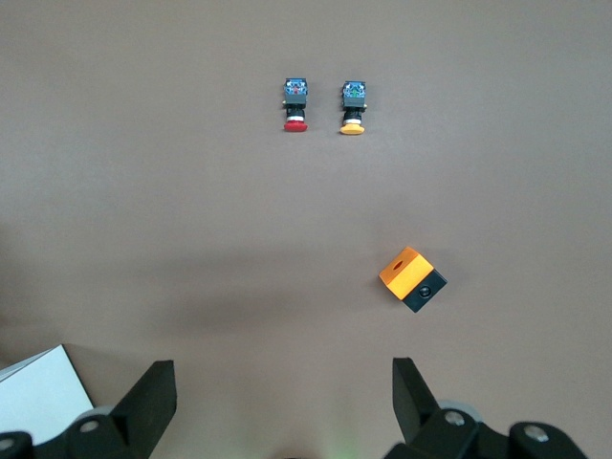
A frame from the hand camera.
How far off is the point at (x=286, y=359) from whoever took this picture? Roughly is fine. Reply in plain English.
It's roughly 673 mm from the lens.

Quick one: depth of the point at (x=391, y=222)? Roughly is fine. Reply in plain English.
The point at (x=391, y=222) sits about 638 mm away.

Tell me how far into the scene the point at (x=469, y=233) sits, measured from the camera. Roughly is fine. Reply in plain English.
It's 638 mm away.

